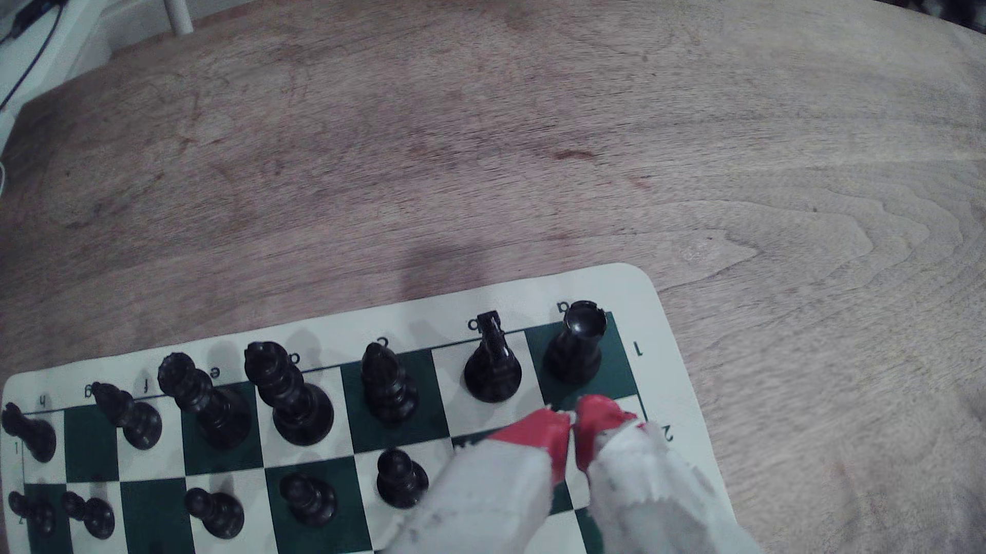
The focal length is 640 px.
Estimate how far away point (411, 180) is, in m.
0.296
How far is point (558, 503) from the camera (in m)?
0.220
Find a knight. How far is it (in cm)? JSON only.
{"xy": [491, 362], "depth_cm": 22.9}
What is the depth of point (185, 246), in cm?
27.0
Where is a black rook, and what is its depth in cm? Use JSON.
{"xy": [578, 343], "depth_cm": 22.9}
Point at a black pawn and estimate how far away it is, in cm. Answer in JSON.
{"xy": [399, 477], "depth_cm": 19.9}
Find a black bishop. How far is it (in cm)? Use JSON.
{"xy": [387, 382], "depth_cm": 21.2}
